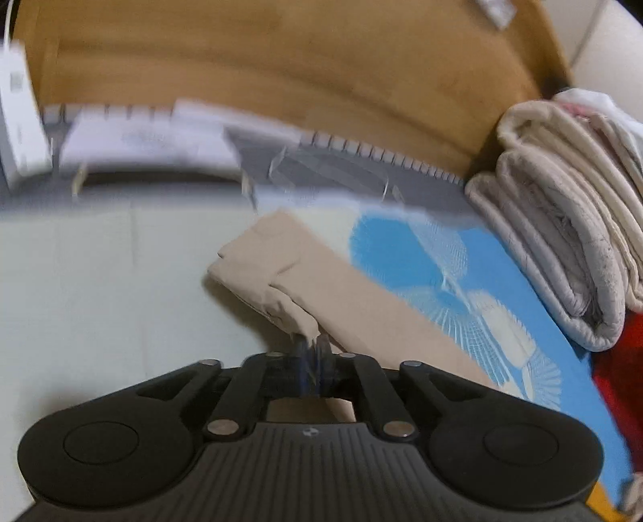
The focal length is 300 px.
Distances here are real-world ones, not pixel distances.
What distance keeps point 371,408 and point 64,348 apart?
19.2cm

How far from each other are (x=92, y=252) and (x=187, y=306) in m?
0.093

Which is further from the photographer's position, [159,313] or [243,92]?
[243,92]

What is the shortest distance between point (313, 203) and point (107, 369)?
27.7cm

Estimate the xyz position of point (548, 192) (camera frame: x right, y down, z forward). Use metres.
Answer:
(0.533, -0.173, 0.506)

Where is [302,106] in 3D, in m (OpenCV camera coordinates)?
(-0.016, -0.256, 0.422)

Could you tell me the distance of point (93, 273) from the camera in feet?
0.593

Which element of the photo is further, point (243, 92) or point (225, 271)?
point (243, 92)

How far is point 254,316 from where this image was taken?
219 millimetres

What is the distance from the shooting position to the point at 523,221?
0.574 m

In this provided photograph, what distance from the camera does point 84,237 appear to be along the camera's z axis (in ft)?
0.631

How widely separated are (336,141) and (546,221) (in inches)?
19.99

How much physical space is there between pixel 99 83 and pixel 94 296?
294mm

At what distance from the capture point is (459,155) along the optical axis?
670mm

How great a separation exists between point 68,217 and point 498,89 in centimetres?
83.7

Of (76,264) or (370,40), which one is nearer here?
(76,264)

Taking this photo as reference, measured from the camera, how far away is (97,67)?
23.4cm

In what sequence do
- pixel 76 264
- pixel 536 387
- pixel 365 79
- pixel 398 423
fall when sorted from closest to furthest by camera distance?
pixel 398 423
pixel 76 264
pixel 536 387
pixel 365 79

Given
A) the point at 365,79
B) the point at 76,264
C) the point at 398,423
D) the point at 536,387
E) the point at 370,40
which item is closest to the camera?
the point at 398,423

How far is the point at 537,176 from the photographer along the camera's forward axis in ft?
1.708

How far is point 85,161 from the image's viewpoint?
0.233 m

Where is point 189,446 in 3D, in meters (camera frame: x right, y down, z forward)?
(-0.026, 0.037, 0.051)

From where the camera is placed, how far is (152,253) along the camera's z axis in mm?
214
